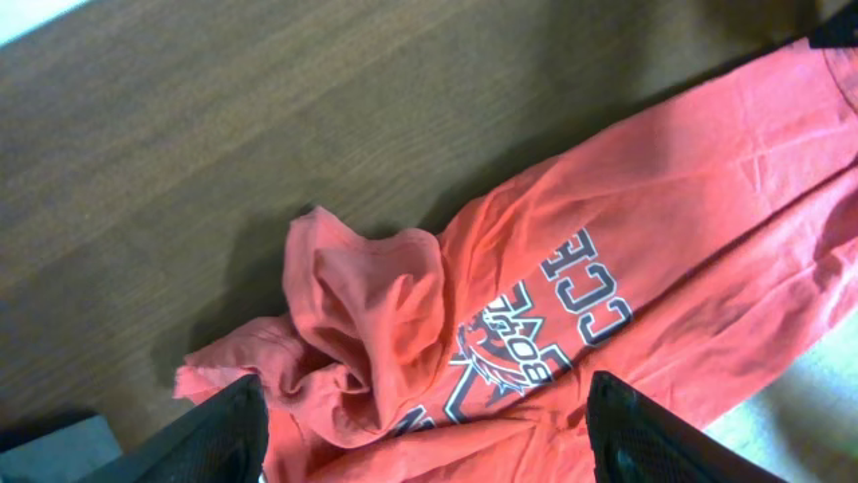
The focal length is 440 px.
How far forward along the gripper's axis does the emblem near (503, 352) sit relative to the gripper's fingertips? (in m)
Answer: about 0.205 metres
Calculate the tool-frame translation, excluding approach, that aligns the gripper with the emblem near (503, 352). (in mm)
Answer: 59 millimetres to the right / 161 millimetres down
